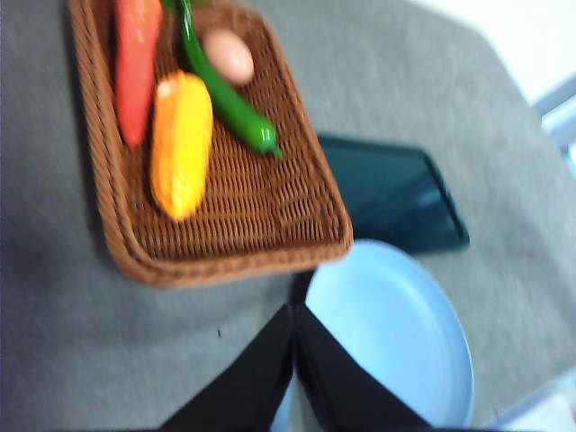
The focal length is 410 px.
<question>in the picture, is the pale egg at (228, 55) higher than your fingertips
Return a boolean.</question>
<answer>True.</answer>
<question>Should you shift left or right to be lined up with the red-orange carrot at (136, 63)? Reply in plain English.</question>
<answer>Aligning the TCP with the red-orange carrot at (136, 63) requires a shift to the left.</answer>
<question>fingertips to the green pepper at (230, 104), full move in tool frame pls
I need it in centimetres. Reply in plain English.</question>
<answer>Measured from the fingertips in the gripper frame, the green pepper at (230, 104) lies 6.1 centimetres to the left, 3.5 centimetres up and 29.3 centimetres forward.</answer>
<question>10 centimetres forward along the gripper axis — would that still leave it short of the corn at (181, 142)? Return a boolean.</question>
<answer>True</answer>
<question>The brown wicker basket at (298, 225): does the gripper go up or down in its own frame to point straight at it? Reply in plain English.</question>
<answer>In the gripper frame, pointing straight at the brown wicker basket at (298, 225) requires the gripper to move down.</answer>
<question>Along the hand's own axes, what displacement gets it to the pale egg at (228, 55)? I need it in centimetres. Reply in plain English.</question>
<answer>In the end effector's own frame, reaching the pale egg at (228, 55) takes a move of 6.7 centimetres to the left, 7.8 centimetres up and 32.9 centimetres forward.</answer>
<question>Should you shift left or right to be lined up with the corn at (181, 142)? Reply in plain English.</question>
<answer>The corn at (181, 142) lies to the gripper's left.</answer>
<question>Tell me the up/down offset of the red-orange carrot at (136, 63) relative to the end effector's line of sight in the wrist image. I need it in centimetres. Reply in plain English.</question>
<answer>In the gripper frame, the red-orange carrot at (136, 63)'s up/down displacement from the approach line is 7.1 centimetres up.</answer>
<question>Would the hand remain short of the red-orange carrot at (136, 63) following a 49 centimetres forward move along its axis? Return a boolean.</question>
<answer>False</answer>
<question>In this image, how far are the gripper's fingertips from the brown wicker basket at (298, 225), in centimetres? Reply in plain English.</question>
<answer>The brown wicker basket at (298, 225) lies roughly 25.0 centimetres from the fingertips.</answer>
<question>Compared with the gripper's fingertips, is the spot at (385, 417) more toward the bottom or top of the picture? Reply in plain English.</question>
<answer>The spot at (385, 417) is nearer the bottom of the picture than the gripper's fingertips.</answer>
